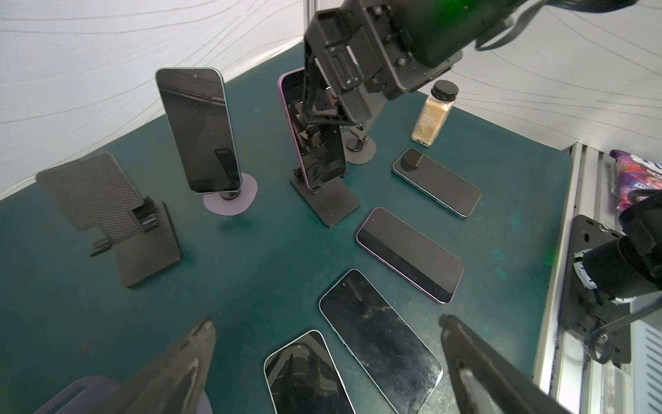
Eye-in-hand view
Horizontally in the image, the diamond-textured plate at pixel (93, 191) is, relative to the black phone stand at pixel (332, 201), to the left.
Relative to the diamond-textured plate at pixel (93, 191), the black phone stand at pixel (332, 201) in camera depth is farther.
